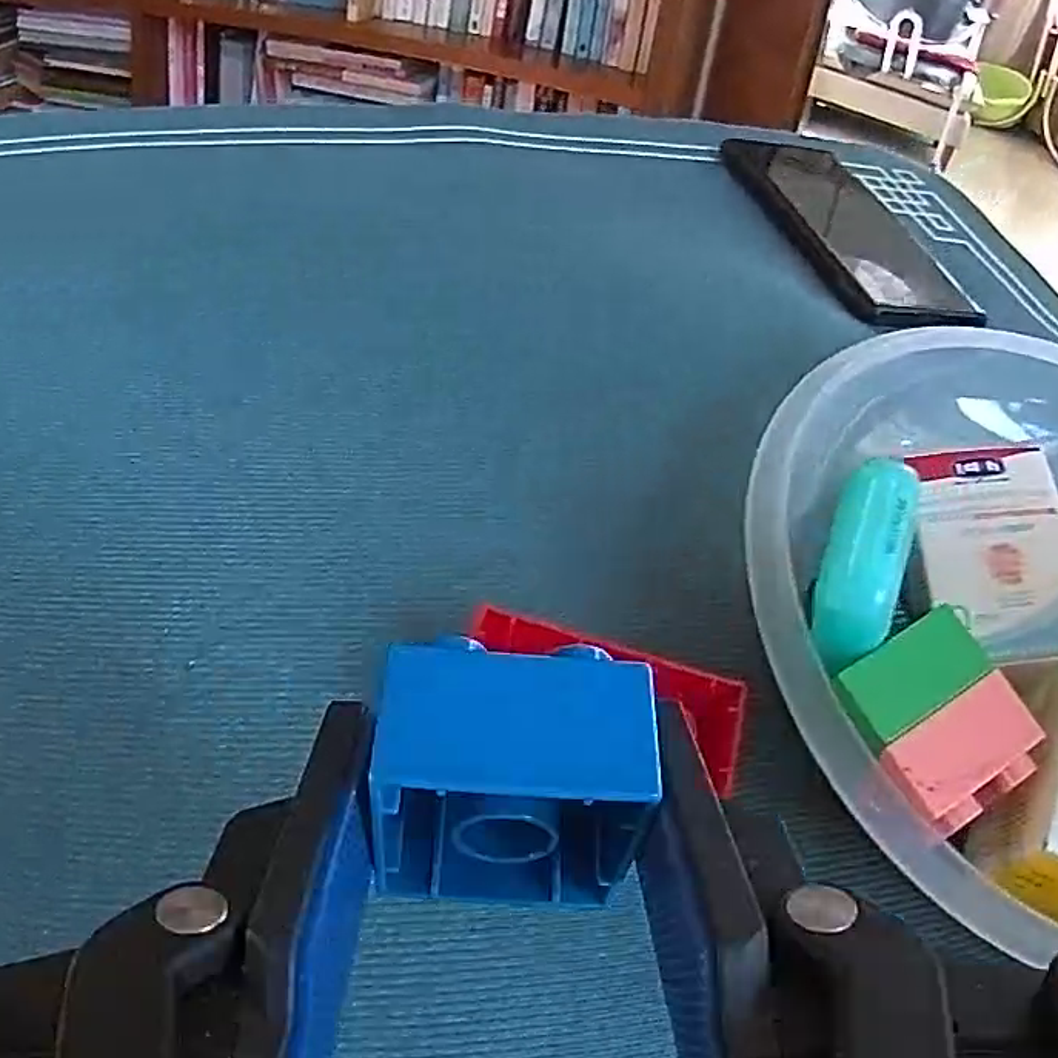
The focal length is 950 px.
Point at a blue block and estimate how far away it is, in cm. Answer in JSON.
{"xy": [513, 776], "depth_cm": 9.7}
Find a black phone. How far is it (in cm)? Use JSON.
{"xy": [847, 234], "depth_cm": 42.2}
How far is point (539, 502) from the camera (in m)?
0.271
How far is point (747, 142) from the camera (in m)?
0.482
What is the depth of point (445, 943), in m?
0.175
